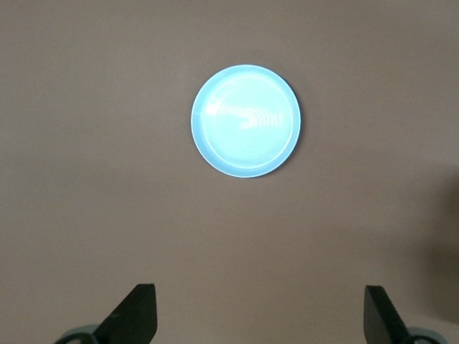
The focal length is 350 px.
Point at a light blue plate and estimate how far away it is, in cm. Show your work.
Position in the image: (245, 121)
Opposite edges: (245, 65), (245, 177)
Span in the image = 177 - 65 = 112 px
Actual span ≈ 18.5 cm
Depth = focal length * actual span / span in the image = 350 * 18.5 / 112 = 57.8 cm
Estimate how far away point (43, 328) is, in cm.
67.8
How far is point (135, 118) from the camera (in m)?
0.625
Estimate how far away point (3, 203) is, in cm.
66.9
